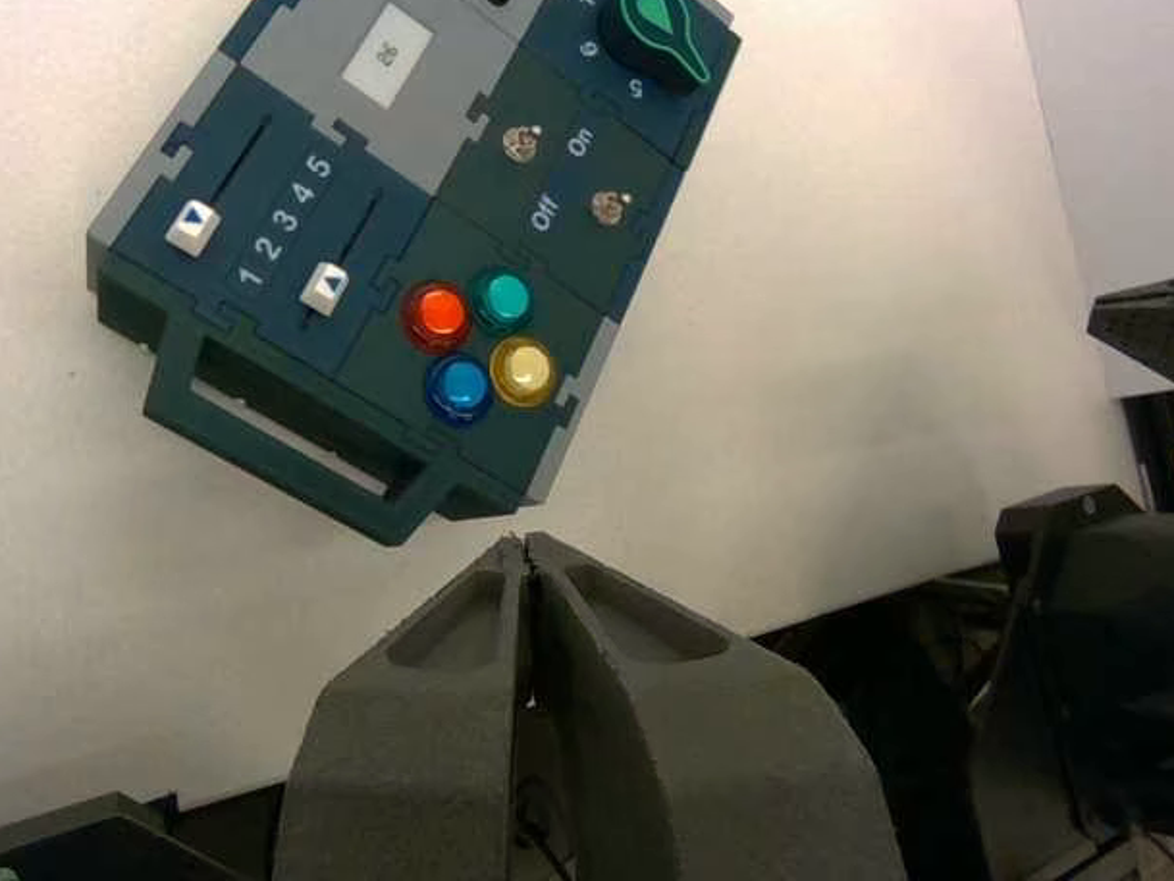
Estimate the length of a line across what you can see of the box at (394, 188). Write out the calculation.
Physical span ≈ 22.9 cm
Opposite edges: (181, 96), (636, 292)
Span in the image = √((636 − 181)² + (292 − 96)²) = 495 px
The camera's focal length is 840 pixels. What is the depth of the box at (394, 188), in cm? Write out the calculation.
Distance = focal length × physical span / span in the image = 840 × 22.9 / 495 = 38.9 cm
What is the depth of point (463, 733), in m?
0.075
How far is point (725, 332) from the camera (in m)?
0.555
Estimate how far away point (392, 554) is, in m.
0.444
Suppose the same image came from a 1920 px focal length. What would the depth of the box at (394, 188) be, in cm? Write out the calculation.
Distance = focal length × physical span / span in the image = 1920 × 22.9 / 495 = 88.8 cm
